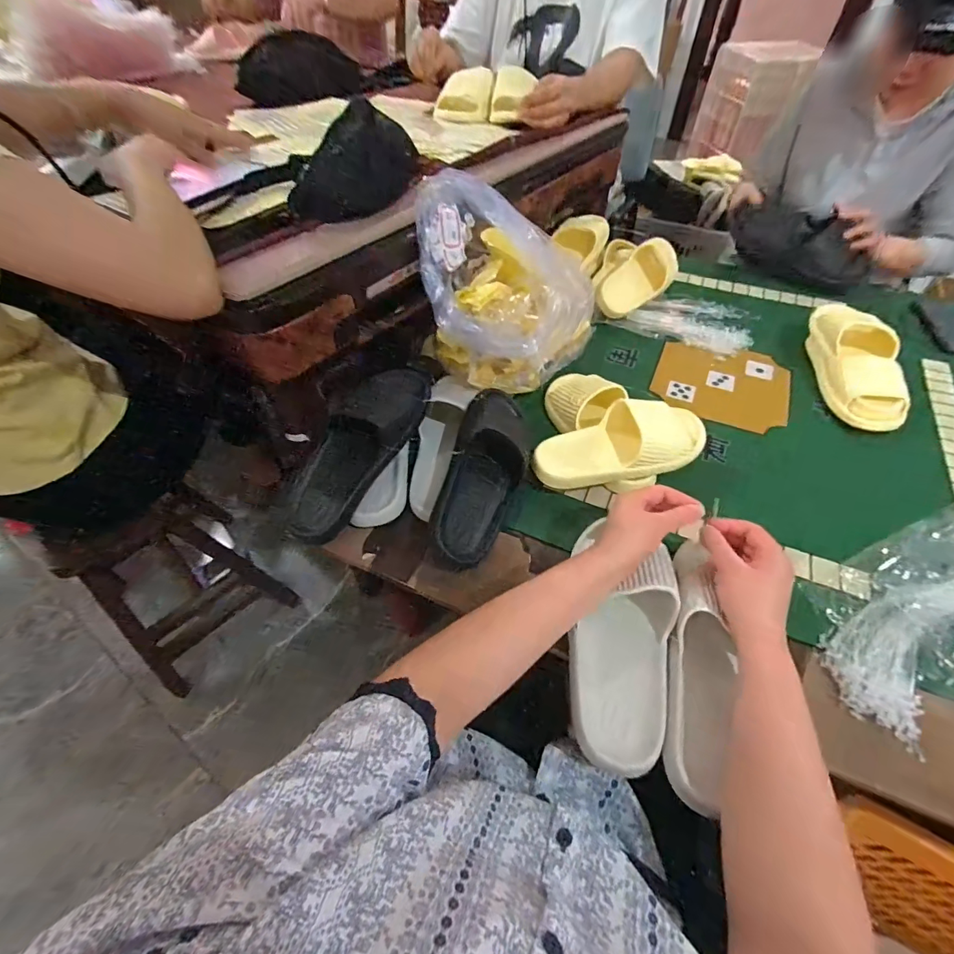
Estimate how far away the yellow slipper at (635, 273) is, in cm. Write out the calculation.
Edge pixels: (600, 311), (673, 248)
Real size across the view: about 19.2 cm
Apparent size = sqrt((673 - 600)^2 + (311 - 248)^2) = 96 px
Focal length: about 440 px
Depth = focal length * real size / apparent size = 440 * 19.2 / 96 = 88.0 cm
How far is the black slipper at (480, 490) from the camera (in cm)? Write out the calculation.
Edge pixels: (508, 395), (453, 568)
Real size across the view: about 23.9 cm
Apparent size = sqrt((508 - 453)^2 + (568 - 395)^2) = 182 px
Depth = focal length * real size / apparent size = 440 * 23.9 / 182 = 57.8 cm
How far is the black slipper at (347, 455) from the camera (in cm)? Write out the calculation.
Edge pixels: (413, 366), (297, 540)
Real size across the view: about 28.2 cm
Apparent size = sqrt((413 - 297)^2 + (540 - 366)^2) = 209 px
Depth = focal length * real size / apparent size = 440 * 28.2 / 209 = 59.4 cm
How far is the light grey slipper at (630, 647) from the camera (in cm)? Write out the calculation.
Edge pixels: (661, 544), (633, 777)
Real size across the view: about 24.7 cm
Apparent size = sqrt((661 - 633)^2 + (777 - 544)^2) = 235 px
Depth = focal length * real size / apparent size = 440 * 24.7 / 235 = 46.2 cm
